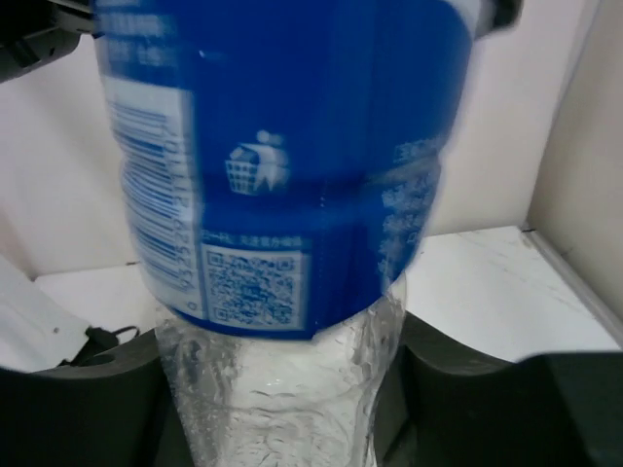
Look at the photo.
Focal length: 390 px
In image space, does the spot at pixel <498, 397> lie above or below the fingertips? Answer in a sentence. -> In the picture, the spot at pixel <498, 397> is below the fingertips.
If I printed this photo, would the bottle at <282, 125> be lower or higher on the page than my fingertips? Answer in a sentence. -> The bottle at <282, 125> is higher in the photo.
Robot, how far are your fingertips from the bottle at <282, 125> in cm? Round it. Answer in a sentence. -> Measured at the fingertips, my distance to the bottle at <282, 125> is 10 cm.
